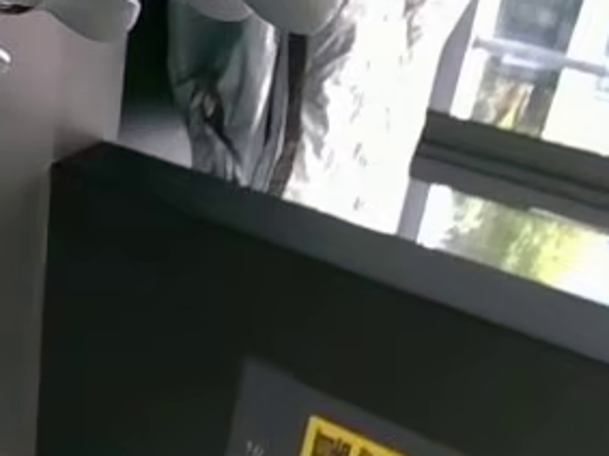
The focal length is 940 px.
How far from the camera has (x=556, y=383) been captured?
30.1 centimetres

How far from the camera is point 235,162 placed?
0.479m

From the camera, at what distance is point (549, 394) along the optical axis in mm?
303

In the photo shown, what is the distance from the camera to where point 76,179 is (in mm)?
356

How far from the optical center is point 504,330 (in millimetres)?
302

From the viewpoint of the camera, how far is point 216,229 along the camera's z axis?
0.336 m

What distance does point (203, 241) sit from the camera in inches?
13.36
